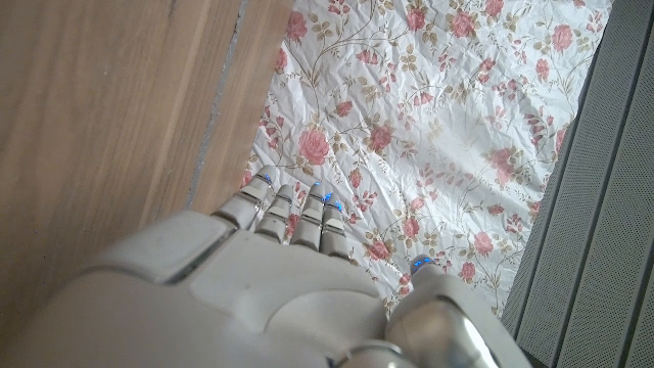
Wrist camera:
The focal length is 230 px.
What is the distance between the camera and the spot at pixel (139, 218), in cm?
I'd say 20.4 centimetres.
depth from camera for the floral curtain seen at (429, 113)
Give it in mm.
Its depth is about 600 millimetres.
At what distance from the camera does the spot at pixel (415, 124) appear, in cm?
That's 59.4 centimetres.
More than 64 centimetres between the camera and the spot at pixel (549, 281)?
Yes.
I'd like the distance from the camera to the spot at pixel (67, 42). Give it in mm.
I'd say 112 millimetres.
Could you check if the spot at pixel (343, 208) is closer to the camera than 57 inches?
Yes.
